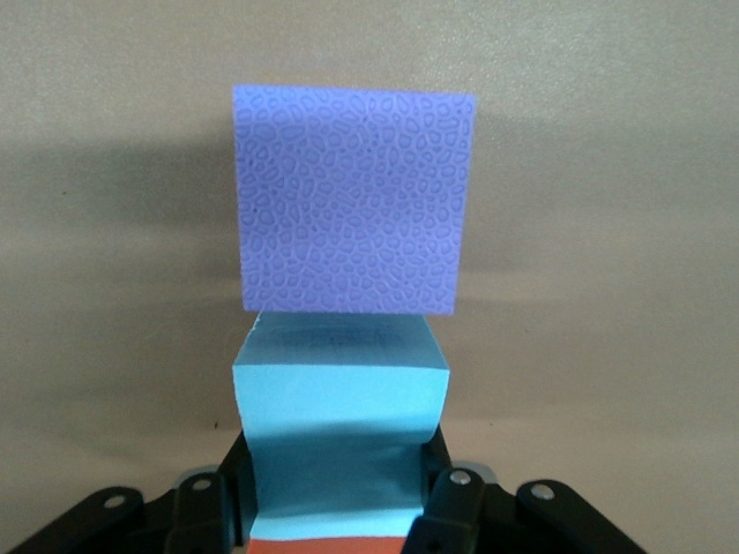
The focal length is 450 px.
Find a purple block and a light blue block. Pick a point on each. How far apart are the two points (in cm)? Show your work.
Purple block: pixel (352, 176), depth ~ 10.9 cm
Light blue block: pixel (342, 391), depth ~ 12.6 cm
Difference across the image ~ 5.7 cm
Depth difference = 12.6 - 10.9 = 1.7 cm
Distance = sqrt(difference across the image**2 + depth difference**2) = sqrt(5.7**2 + 1.7**2) = 5.9 cm
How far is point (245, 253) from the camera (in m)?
0.11
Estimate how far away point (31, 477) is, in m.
0.21
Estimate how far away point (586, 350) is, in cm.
20.1
